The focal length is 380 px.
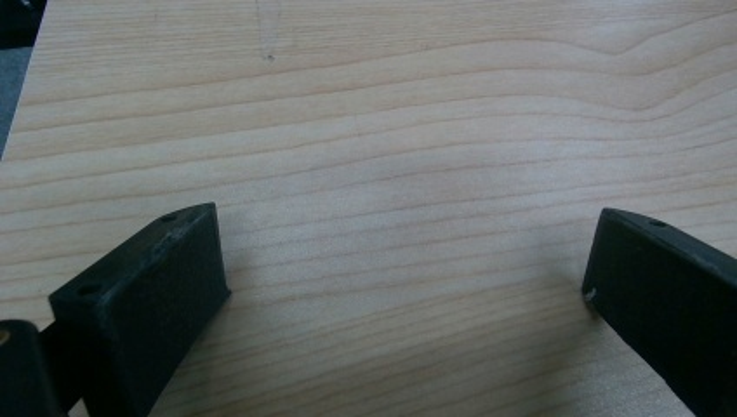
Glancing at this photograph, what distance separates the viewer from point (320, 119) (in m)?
0.116

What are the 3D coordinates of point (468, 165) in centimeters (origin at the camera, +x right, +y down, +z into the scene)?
(3.0, -1.2, 11.0)

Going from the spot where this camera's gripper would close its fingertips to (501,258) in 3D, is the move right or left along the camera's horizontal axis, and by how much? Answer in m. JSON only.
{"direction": "right", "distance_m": 0.025}

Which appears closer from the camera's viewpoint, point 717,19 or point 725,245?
point 725,245

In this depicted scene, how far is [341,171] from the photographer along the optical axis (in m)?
0.109

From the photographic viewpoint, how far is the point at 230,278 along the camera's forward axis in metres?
0.096

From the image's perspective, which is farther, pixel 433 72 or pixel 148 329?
pixel 433 72

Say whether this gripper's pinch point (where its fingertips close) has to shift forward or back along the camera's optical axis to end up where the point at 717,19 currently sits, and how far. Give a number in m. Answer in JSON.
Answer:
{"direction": "forward", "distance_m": 0.025}

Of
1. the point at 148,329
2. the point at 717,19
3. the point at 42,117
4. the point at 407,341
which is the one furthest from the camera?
the point at 717,19

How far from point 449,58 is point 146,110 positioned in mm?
100

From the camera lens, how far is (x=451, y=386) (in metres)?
0.086

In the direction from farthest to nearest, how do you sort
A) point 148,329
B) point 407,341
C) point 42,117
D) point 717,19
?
point 717,19 → point 42,117 → point 407,341 → point 148,329

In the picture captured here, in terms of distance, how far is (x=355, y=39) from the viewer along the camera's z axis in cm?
13.1

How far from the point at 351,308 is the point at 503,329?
0.122ft

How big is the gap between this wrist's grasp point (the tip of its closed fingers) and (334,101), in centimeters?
4.6

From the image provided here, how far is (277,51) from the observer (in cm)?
12.8

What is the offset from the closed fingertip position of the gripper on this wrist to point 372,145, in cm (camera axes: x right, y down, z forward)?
(-0.9, -2.5, 0.0)

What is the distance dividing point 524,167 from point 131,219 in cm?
11.2

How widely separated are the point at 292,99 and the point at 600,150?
0.315ft

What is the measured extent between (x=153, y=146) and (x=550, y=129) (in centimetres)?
12.0

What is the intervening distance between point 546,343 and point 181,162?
0.109 metres

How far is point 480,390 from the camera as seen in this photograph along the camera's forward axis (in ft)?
0.281

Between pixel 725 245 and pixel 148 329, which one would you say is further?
pixel 725 245

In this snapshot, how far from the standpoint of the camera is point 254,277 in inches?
3.77

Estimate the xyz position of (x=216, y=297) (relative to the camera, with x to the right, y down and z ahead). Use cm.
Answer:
(-3.4, 2.1, 8.6)

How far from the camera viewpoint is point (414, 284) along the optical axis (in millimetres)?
96

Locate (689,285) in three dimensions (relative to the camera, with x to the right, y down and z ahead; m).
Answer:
(0.054, 0.013, 0.062)
